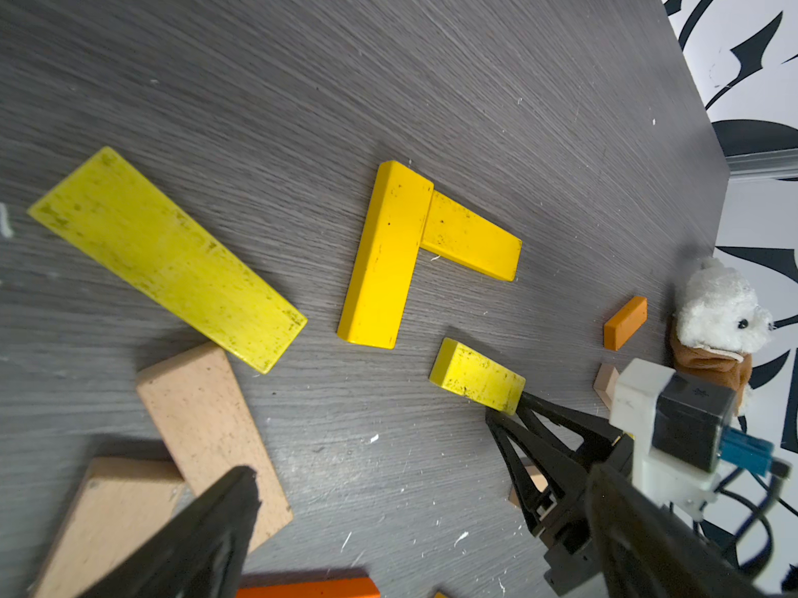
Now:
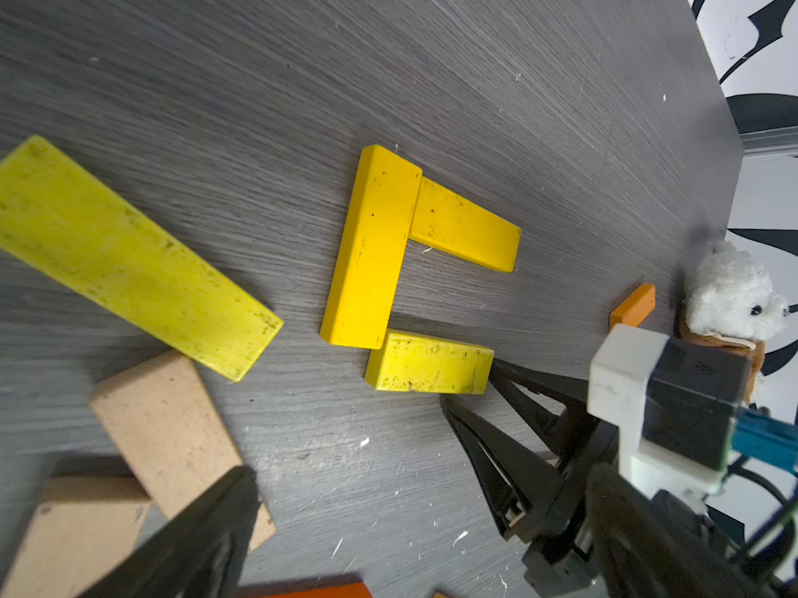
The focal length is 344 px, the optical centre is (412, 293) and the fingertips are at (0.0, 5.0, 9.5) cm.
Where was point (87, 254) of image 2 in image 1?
[143, 252]
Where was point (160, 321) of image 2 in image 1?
[201, 314]
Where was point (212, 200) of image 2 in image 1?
[247, 207]
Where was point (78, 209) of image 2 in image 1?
[138, 211]
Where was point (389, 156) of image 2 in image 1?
[404, 171]
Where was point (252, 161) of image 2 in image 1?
[283, 173]
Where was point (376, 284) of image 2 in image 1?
[390, 288]
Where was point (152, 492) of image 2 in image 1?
[186, 473]
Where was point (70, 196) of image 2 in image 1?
[132, 200]
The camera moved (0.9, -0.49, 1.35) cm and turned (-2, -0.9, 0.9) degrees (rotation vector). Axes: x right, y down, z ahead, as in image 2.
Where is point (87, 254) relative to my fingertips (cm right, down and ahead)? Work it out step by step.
In image 1: (143, 252)
Lens distortion: small
Corrected for the turn = (143, 252) rotated by (2, 0.9, -0.9) degrees = (150, 245)
Disparity in x = 150 − 87 = 63 px
Pixels from centre = 150 − 412 = -262 px
Depth = (focal length × move right − pixels from centre × move ahead) ÷ disparity = (344 × 0.9 − (-262) × 1.35) ÷ 63 = (309.6 − (-353.7)) ÷ 63 = 663.3 ÷ 63 = 10.5 cm
Right of the camera = (x − centre x) × depth ÷ focal length = (87 − 412) × 10.5 ÷ 344 = -9.9 cm
Down from the camera = (y − centre y) × depth ÷ focal length = (254 − 293) × 10.5 ÷ 344 = -1.2 cm
From the fingertips = (right, down, depth) − fingertips = (-9.9, -1.2, 10.5) − (0.0, 5.0, 9.5) = (-9.9, -6.2, 1.0) cm
Would closing now pinch that exact spot? no
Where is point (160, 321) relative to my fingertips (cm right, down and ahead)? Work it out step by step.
In image 1: (201, 314)
Lens distortion: small
Corrected for the turn = (201, 314) rotated by (2, 0.9, -0.9) degrees = (209, 305)
Disparity in x = 209 − 160 = 49 px
Pixels from centre = 209 − 412 = -203 px
Depth = (focal length × move right − pixels from centre × move ahead) ÷ disparity = (344 × 0.9 − (-203) × 1.35) ÷ 49 = (309.6 − (-274.05)) ÷ 49 = 583.65 ÷ 49 = 11.9 cm
Right of the camera = (x − centre x) × depth ÷ focal length = (160 − 412) × 11.9 ÷ 344 = -8.7 cm
Down from the camera = (y − centre y) × depth ÷ focal length = (321 − 293) × 11.9 ÷ 344 = 1.0 cm
From the fingertips = (right, down, depth) − fingertips = (-8.7, 1.0, 11.9) − (0.0, 5.0, 9.5) = (-8.7, -4.0, 2.4) cm
Would closing now pinch that exact spot? no
